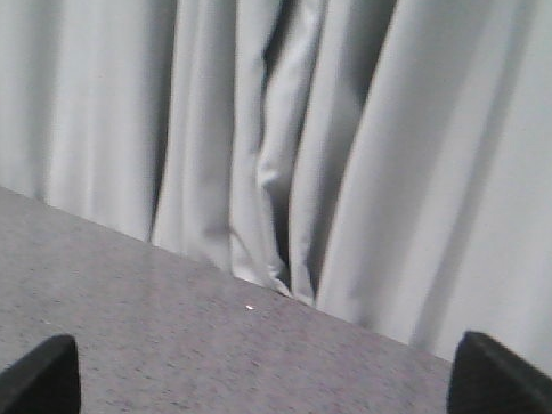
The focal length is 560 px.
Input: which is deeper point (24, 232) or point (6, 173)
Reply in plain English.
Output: Of the two, point (24, 232) and point (6, 173), the farther is point (6, 173).
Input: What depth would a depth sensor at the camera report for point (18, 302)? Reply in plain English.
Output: The photo places point (18, 302) at a depth of 54 cm.
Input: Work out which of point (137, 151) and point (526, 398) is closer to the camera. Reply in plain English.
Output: Of point (526, 398) and point (137, 151), the one nearer the lens is point (526, 398).
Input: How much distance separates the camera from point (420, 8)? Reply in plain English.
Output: Seen from the camera, point (420, 8) lies at a depth of 48 cm.
